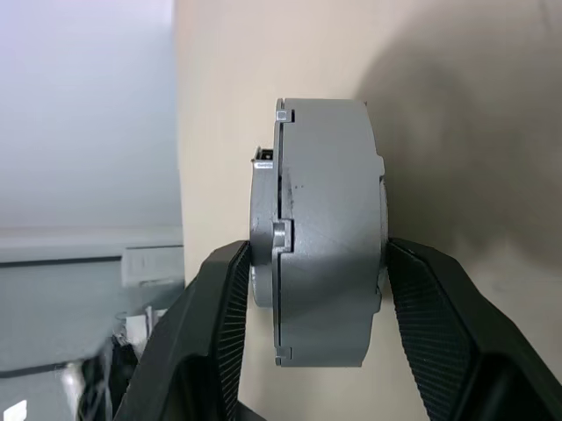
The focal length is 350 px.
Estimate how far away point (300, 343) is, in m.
0.097
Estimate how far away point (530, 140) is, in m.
0.092
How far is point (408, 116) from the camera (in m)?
0.130
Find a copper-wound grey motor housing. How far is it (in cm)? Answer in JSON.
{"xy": [319, 197], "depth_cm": 8.8}
